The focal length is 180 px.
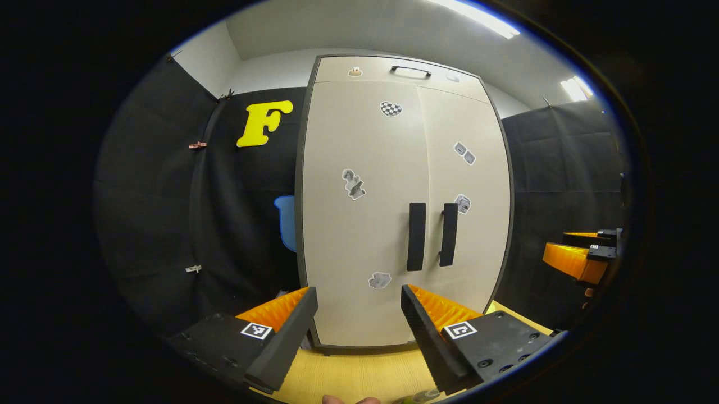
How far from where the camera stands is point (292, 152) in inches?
34.12

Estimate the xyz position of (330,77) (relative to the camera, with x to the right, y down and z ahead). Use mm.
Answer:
(-80, -412, 385)

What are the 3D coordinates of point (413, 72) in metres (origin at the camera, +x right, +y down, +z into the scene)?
(0.166, -0.461, 0.387)

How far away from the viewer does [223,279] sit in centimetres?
67.7

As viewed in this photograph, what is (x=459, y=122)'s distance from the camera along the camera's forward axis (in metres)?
0.376

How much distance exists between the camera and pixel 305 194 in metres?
0.373

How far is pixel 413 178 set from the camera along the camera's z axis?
0.368 metres

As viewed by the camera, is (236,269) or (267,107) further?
(267,107)

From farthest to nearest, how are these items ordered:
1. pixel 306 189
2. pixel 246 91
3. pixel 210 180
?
pixel 246 91 → pixel 210 180 → pixel 306 189

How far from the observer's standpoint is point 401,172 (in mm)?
368

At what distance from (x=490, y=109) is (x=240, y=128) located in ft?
3.863

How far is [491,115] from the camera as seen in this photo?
0.365 meters

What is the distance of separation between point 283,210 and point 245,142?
49.0cm

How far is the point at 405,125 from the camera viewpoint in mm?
374

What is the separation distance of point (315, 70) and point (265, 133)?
598 mm

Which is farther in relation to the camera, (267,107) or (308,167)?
(267,107)

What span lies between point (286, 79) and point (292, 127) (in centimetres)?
51.0
